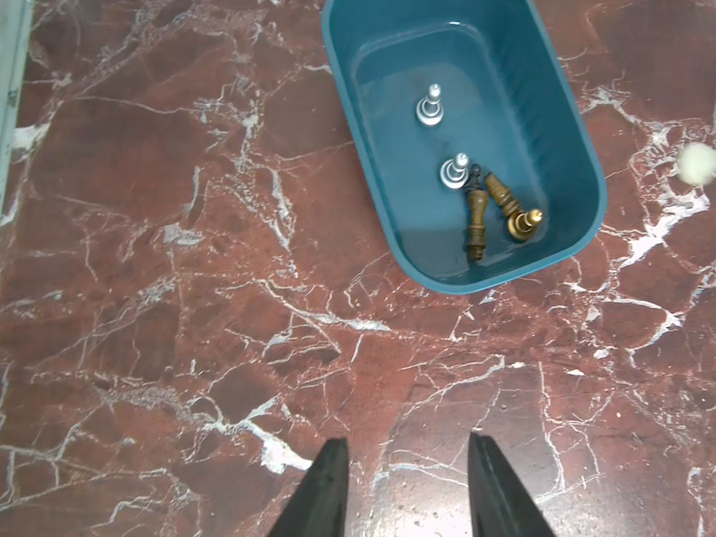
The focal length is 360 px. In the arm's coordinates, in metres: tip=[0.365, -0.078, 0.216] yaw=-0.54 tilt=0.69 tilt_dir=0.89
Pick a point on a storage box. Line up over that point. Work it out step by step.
Storage box: pixel (501, 90)
Spot straight below the gripper: (380, 370)
Error right in the image ≈ 0.109 m
Error up in the image ≈ 0.233 m
Image right, in the arm's axes = (cos(yaw), sin(yaw)) = (cos(-0.54), sin(-0.54)) = (0.858, -0.514)
Image up, in the arm's axes = (-sin(yaw), cos(yaw)) = (0.514, 0.858)
Move = error right × image right + error up × image up = 0.109 × (0.858, -0.514) + 0.233 × (0.514, 0.858) = (0.213, 0.144) m
Goal = tip + move = (0.365, -0.078) + (0.213, 0.144) = (0.578, 0.066) m
Distance to move = √(0.213² + 0.144²) = 0.257 m
Lined up before moving (within 0.02 m)? 0.257 ≥ 0.02, so no
